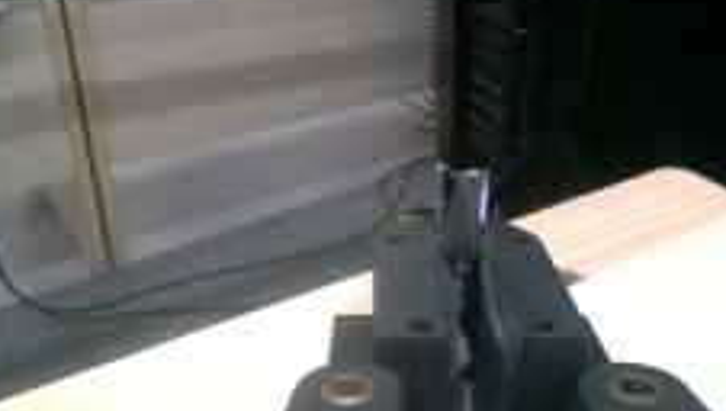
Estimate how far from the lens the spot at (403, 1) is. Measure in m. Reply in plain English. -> Relative to the camera, the spot at (403, 1) sits at a depth of 1.703 m.
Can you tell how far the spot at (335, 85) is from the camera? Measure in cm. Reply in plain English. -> The depth of the spot at (335, 85) is 169.0 cm.
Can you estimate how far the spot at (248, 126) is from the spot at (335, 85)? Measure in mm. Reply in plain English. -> From the spot at (335, 85) to the spot at (248, 126) it is 242 mm.
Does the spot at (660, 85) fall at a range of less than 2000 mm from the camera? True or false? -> True.
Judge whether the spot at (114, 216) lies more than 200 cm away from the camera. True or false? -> False.
